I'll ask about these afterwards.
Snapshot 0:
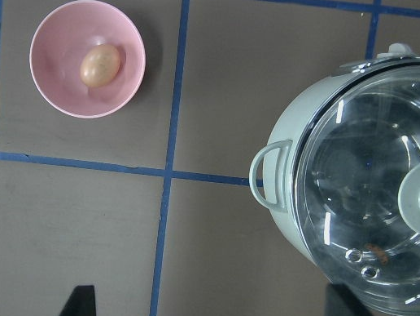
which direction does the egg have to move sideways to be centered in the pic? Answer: right
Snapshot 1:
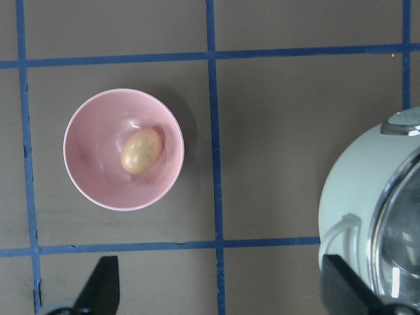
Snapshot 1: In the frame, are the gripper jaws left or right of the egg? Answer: right
